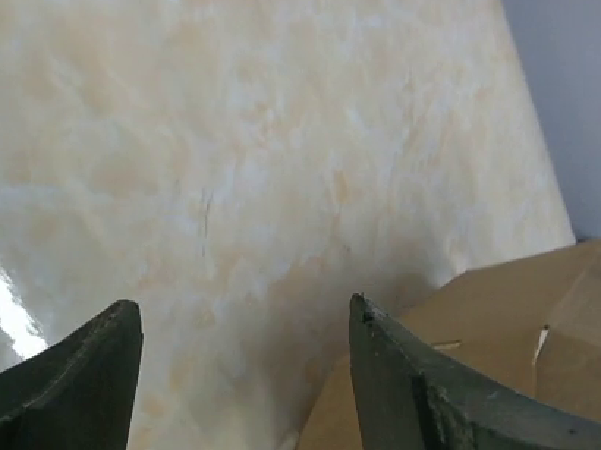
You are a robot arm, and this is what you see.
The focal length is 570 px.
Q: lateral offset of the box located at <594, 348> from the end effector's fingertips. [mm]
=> 119 mm right
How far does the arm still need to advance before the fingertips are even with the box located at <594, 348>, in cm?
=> 1.5 cm
